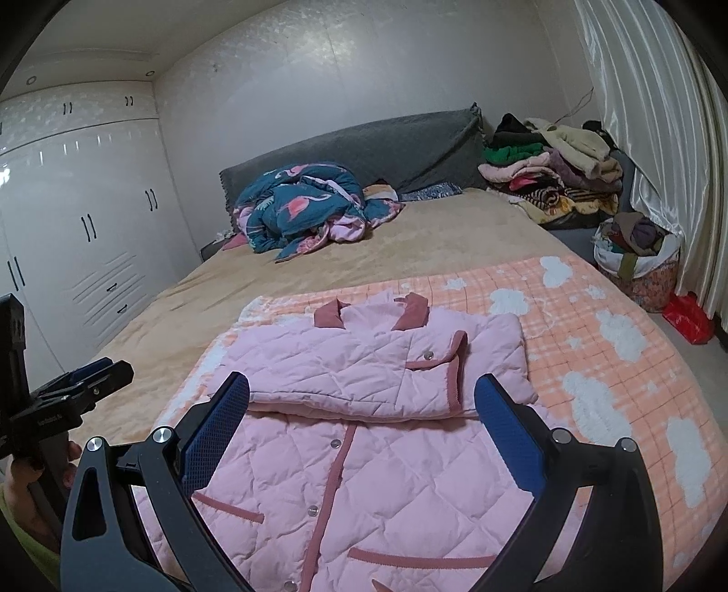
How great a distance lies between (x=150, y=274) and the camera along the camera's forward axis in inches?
79.37

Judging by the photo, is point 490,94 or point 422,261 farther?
point 490,94

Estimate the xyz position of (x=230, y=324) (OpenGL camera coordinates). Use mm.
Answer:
(-401, -78, -777)

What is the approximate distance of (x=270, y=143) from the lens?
205.2 cm

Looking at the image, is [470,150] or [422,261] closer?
[422,261]

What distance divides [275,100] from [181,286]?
67.97 inches

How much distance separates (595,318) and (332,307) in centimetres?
56.3

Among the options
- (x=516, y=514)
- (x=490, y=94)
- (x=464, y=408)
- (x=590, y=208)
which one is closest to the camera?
(x=516, y=514)

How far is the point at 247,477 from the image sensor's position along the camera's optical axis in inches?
11.13

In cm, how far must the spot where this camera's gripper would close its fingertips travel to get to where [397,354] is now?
28.0

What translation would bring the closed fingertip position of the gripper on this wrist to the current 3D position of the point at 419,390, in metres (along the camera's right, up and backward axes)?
(0.069, -0.077, -0.200)

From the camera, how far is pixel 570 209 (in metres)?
1.21

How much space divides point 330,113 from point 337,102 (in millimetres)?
111

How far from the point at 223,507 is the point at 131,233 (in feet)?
8.51

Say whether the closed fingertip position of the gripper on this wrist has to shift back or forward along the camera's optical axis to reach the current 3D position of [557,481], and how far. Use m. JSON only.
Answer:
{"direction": "back", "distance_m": 0.083}

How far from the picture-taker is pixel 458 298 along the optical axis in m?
0.62

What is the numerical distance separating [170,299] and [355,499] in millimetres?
1346

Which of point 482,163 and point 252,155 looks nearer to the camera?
point 482,163

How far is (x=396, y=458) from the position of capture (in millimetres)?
284

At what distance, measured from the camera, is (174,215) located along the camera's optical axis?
91.91 inches

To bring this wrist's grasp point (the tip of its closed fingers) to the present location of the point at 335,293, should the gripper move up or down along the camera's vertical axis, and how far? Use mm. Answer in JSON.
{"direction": "up", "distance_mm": 50}

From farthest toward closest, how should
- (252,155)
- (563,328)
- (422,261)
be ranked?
(252,155) > (422,261) > (563,328)

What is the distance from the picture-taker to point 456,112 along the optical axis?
1.67 metres

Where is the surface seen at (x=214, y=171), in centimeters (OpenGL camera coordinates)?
(-142.8, 122.2, -221.1)

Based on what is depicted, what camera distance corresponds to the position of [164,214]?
7.178ft

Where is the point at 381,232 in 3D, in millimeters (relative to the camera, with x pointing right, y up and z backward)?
(85, 298, -1236)

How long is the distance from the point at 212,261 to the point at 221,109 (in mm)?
1566
